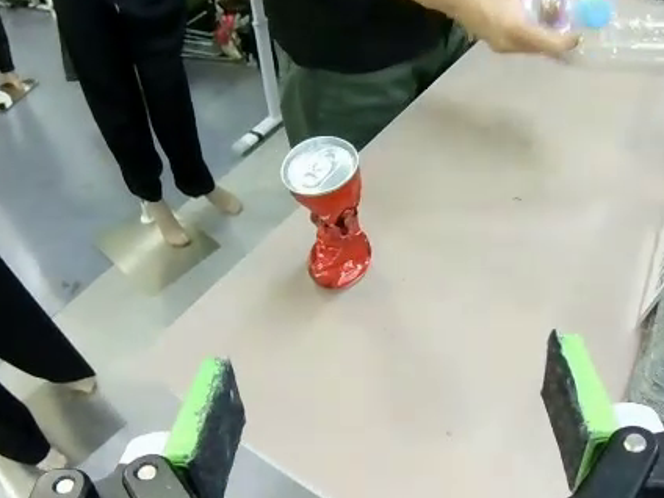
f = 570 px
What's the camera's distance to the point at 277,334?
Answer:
42.6 centimetres
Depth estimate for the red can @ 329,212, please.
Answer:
37.1 centimetres
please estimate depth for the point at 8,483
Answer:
121.2 centimetres
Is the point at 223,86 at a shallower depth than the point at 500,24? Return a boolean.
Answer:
False
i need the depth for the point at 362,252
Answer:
44.3 centimetres
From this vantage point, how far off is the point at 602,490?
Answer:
7.7 centimetres
